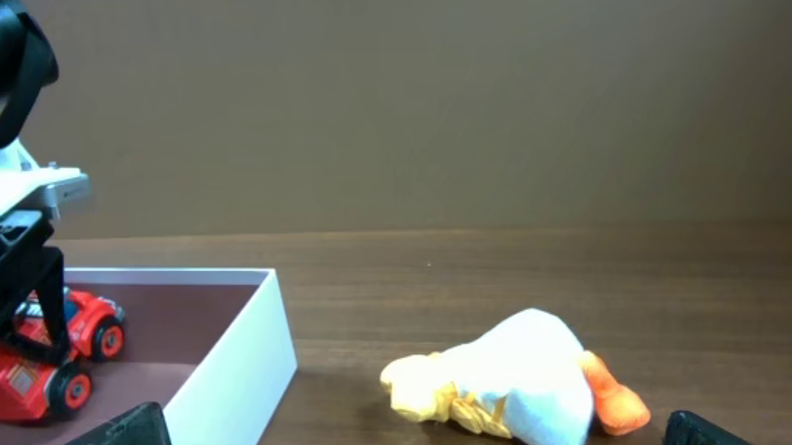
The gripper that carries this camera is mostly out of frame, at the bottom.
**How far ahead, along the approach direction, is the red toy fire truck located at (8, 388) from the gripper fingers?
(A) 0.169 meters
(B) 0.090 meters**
A

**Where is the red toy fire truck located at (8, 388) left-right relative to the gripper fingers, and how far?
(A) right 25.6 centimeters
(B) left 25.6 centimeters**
B

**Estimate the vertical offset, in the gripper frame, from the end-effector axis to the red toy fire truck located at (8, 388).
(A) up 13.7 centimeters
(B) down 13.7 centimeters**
B

